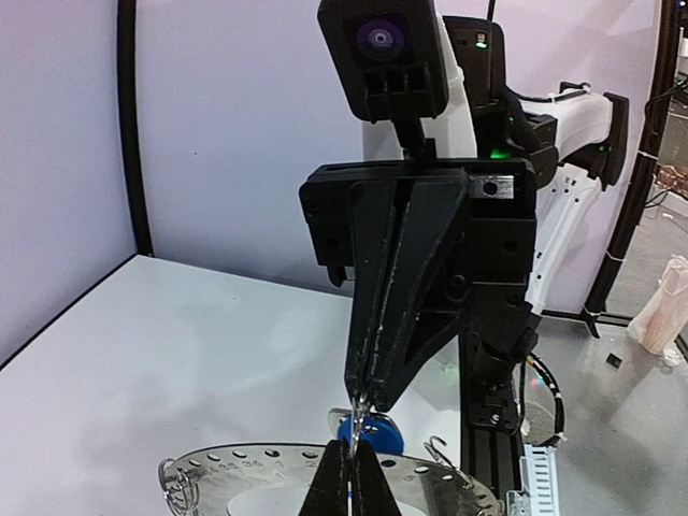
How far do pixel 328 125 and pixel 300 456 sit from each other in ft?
1.849

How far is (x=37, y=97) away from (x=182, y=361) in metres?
0.507

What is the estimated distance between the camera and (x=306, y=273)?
750 millimetres

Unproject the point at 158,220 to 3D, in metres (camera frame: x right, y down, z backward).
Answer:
(-0.409, -0.089, -0.780)

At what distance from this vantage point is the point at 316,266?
29.11 inches

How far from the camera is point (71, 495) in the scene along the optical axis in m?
0.285

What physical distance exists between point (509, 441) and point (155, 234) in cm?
81.7

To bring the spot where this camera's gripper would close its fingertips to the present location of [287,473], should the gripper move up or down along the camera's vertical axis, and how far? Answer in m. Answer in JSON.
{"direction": "down", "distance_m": 0.032}

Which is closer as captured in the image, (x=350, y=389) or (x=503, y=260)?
(x=350, y=389)

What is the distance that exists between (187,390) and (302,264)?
359 millimetres

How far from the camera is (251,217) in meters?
0.719

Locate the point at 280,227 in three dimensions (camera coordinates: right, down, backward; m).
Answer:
(-0.110, -0.063, -0.716)

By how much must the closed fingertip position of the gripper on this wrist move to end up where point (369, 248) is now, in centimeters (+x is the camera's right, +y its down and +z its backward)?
(0.8, -5.7, -2.7)

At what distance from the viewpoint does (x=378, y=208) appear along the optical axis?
0.423 ft

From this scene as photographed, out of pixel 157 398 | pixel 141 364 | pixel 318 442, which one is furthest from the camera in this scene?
pixel 141 364

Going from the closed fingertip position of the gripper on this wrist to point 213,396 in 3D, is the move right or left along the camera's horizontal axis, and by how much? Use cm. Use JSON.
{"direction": "left", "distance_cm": 16.8}

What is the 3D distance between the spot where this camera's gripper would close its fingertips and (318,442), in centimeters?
35.9

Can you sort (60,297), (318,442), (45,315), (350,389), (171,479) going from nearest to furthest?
(350,389), (171,479), (318,442), (45,315), (60,297)

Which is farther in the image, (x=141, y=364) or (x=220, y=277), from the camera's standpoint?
(x=220, y=277)

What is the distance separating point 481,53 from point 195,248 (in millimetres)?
736

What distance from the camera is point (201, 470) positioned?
0.127 metres

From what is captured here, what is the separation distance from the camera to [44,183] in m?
0.500

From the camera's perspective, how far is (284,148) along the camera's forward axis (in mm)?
640

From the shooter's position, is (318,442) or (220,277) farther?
(220,277)

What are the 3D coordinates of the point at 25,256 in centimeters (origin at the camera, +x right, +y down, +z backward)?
(-54.1, -0.5, -48.3)

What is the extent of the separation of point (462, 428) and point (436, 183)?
41.4cm

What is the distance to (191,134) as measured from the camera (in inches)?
26.08
